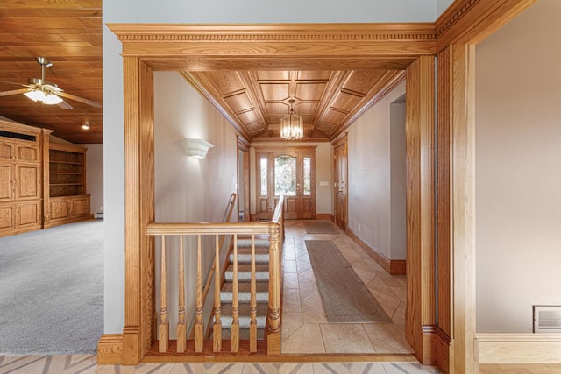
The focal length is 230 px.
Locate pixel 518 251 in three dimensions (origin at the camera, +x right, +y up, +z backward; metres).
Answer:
(1.67, -0.46, -1.65)

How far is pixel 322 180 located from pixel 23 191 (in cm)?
764

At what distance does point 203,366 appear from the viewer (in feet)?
5.04

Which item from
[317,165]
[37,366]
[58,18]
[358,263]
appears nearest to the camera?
[37,366]

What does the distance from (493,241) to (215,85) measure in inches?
137

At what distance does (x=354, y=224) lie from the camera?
16.0 feet

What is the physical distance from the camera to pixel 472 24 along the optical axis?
1.31 m

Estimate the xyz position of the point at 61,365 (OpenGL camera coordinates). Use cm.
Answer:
(-144, -118, -155)

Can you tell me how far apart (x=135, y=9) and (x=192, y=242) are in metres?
2.33

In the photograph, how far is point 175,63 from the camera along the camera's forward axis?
1682 millimetres

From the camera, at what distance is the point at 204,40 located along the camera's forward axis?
1.59 metres

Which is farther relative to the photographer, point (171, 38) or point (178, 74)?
point (178, 74)

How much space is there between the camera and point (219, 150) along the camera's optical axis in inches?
162

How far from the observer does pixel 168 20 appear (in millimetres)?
1601

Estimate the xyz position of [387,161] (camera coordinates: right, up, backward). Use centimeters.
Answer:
(153, 37, -337)

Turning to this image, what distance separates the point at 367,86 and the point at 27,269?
5.50 meters

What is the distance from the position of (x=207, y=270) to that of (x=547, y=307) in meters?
3.51

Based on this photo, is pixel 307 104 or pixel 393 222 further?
pixel 307 104

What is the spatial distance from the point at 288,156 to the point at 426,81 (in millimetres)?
5854

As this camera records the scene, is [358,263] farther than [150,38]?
Yes

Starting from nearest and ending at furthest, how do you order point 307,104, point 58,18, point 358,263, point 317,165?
point 58,18 → point 358,263 → point 307,104 → point 317,165

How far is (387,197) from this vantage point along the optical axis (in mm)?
3354

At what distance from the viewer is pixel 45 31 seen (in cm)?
266
